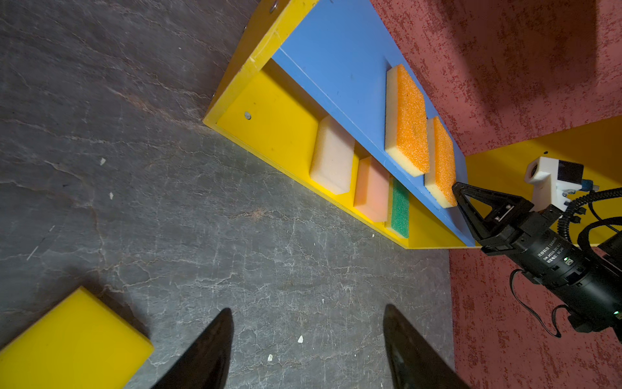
**Question:** Someone wants to drag the black motor housing near <551, 255> to the yellow sponge near <67, 340>. Do they drag it right or left in the picture? Return JSON.
**Answer:** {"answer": "left"}

**Question:** Looking at the picture, is the black motor housing near <551, 255> down or up from the yellow sponge near <67, 340>? Just say which. Return JSON.
**Answer:** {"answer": "up"}

**Question:** Answer farther or closer: relative to the camera, which way must the yellow sponge near <67, 340> move to reach the black motor housing near <551, 255>? Return JSON.
**Answer:** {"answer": "farther"}

